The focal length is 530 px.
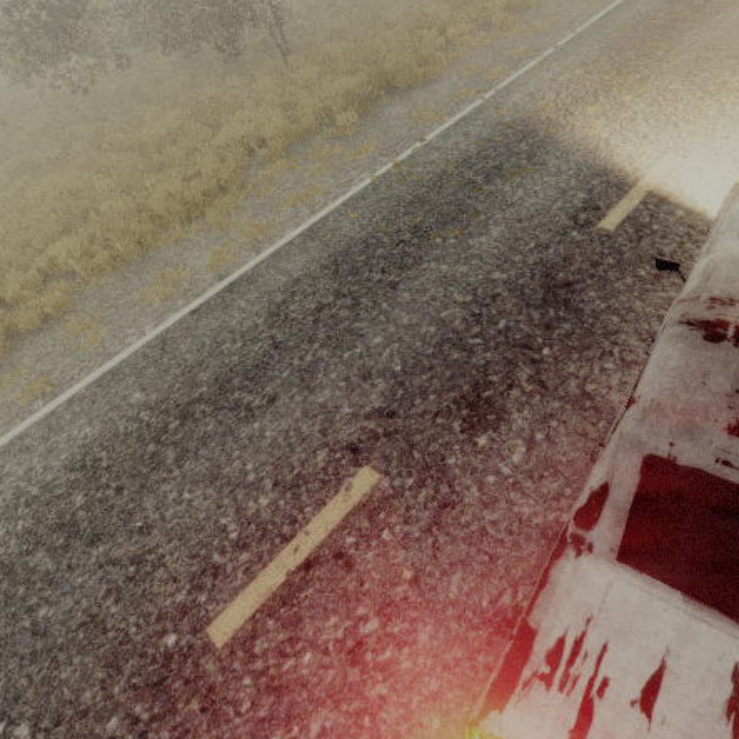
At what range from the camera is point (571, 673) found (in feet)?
7.34

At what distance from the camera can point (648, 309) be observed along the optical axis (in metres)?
4.52

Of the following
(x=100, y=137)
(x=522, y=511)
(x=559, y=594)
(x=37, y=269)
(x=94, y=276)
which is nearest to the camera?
(x=559, y=594)

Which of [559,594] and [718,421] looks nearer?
[718,421]

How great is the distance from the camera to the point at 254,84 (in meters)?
12.1

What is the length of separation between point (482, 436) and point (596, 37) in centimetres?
904

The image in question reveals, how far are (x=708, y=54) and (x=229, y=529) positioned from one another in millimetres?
9106

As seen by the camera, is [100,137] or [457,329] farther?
[100,137]

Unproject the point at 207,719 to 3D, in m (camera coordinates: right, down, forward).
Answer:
(-0.93, 1.99, 3.28)

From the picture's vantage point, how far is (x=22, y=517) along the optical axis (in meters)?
4.77

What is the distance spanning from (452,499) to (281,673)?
58.6 inches

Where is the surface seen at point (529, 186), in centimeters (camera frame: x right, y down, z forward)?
(194, -225, 629)

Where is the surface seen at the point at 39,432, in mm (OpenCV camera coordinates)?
(-3407, 624, 5583)

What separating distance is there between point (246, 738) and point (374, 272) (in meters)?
4.22

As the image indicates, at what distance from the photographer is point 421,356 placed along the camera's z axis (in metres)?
4.80

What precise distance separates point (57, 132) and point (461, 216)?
43.5ft

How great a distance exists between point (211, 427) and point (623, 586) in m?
3.58

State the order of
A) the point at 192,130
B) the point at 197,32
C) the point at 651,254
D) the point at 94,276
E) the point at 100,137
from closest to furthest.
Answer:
the point at 651,254, the point at 94,276, the point at 192,130, the point at 100,137, the point at 197,32

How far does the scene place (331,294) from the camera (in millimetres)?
5840

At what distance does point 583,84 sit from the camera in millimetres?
7959

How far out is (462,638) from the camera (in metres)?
3.23

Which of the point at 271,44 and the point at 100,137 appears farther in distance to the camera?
the point at 271,44

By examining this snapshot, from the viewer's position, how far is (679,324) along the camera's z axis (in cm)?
257
